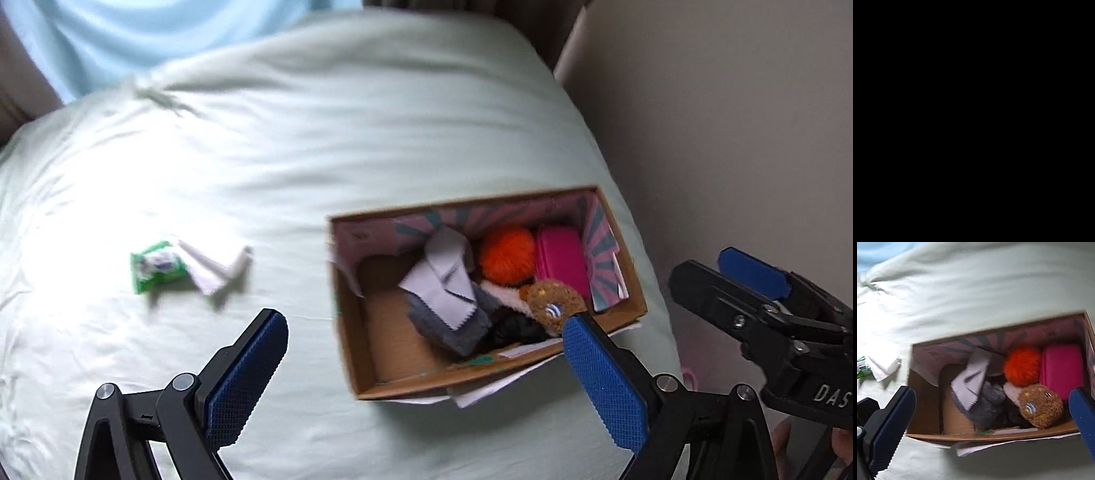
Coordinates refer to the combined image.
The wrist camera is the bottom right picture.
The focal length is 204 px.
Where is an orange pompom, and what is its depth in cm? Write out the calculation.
Location: (1022, 366)
Edges: (1020, 387), (1024, 344)
Apparent span = √((1024 - 1020)² + (387 - 344)²) = 43 px
True span ≈ 7.0 cm
Depth = focal length × true span / apparent span = 204 × 7.0 / 43 = 33.2 cm
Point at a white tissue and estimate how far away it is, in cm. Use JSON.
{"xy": [884, 367], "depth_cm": 45.6}
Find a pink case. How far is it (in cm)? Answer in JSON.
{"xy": [1062, 369], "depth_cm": 29.5}
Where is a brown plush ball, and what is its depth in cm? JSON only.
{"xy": [1040, 405], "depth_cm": 25.7}
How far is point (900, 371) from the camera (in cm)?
47.4
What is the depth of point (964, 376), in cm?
34.1
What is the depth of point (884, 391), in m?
0.467
